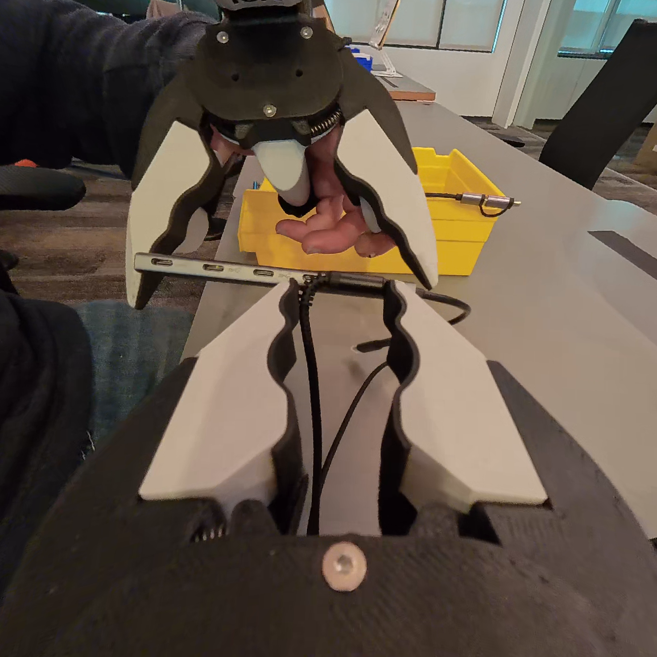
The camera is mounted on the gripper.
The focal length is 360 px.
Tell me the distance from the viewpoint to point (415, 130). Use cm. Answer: 113.8
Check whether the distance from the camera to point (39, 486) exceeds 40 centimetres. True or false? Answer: False
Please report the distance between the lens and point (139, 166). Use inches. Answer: 6.9
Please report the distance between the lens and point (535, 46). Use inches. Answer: 157.7
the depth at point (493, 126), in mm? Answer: 4631
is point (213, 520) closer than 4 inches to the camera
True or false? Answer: True
